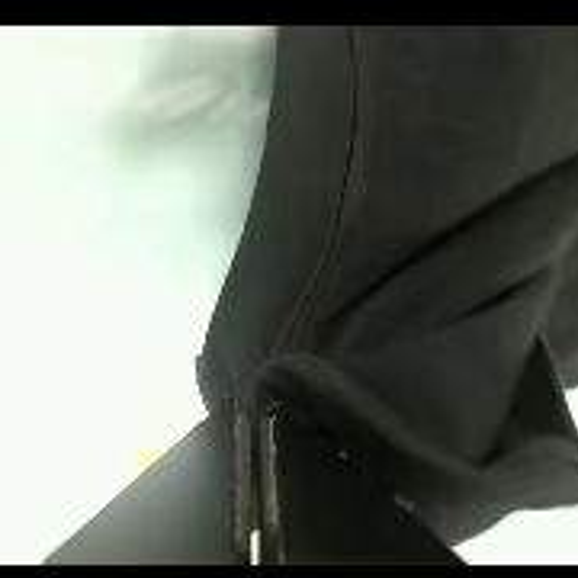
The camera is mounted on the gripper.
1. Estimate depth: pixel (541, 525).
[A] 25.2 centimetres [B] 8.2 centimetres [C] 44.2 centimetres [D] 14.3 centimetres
C
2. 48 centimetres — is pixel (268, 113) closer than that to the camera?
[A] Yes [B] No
A
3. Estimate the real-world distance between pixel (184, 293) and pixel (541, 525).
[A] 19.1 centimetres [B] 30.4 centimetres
B
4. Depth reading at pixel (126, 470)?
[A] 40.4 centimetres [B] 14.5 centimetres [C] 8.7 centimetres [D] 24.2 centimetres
D
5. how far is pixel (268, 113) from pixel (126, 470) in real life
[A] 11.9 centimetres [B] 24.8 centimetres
A
